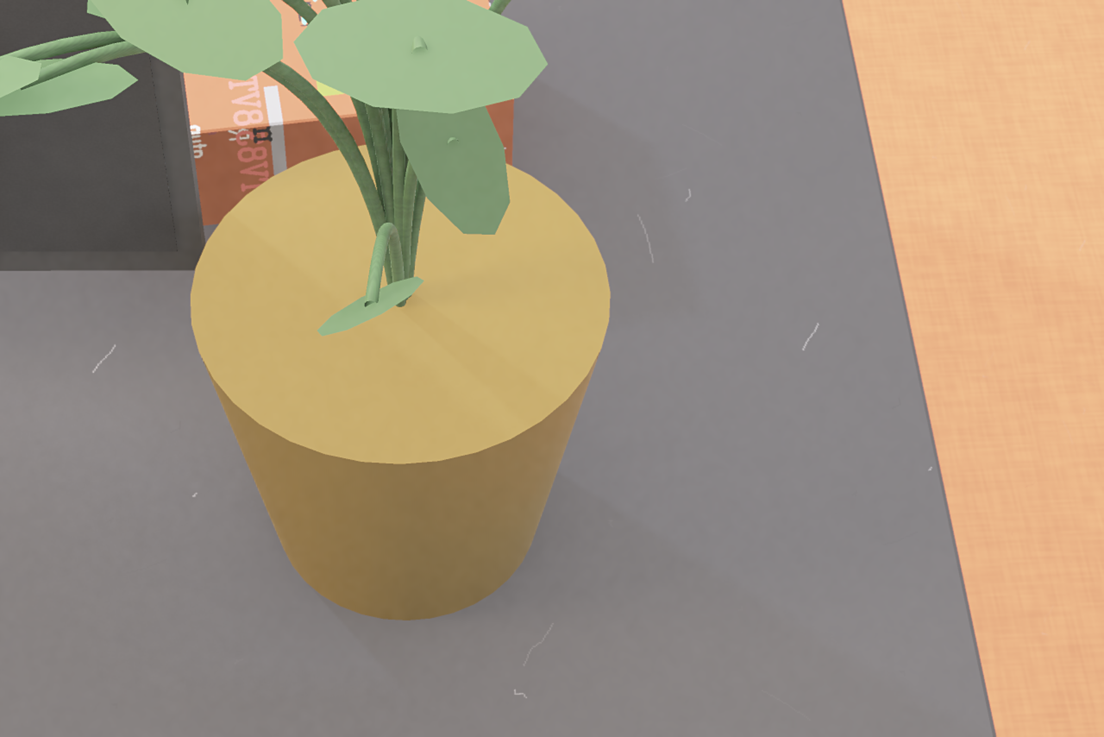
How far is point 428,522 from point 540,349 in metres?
0.070

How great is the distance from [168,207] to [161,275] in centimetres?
15.0

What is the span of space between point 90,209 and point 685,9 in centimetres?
35.6

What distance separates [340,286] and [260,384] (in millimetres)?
49

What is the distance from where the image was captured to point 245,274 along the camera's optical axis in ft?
2.580

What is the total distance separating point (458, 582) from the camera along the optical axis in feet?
2.728

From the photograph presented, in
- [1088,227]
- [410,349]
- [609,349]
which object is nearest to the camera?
[410,349]

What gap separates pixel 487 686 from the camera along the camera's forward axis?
0.837 metres

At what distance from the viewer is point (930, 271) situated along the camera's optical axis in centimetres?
179.9

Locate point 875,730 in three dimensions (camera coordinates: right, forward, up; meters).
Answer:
(0.117, 0.831, -0.130)

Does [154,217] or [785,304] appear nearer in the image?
[154,217]

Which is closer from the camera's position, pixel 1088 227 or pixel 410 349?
pixel 410 349

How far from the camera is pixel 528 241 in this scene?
2.624 feet

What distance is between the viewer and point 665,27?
1054 millimetres

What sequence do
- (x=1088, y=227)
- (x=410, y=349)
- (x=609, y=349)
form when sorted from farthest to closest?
(x=1088, y=227), (x=609, y=349), (x=410, y=349)

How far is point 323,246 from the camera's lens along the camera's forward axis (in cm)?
79.5

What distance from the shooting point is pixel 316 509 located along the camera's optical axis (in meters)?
0.784

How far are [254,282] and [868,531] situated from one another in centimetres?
26.1

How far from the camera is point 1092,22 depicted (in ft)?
6.498

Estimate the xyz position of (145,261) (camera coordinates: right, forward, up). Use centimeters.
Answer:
(-14.6, 82.8, 3.9)

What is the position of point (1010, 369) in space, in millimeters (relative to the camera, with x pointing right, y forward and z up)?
(346, 1741, -1)

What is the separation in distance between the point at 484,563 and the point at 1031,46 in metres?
1.259
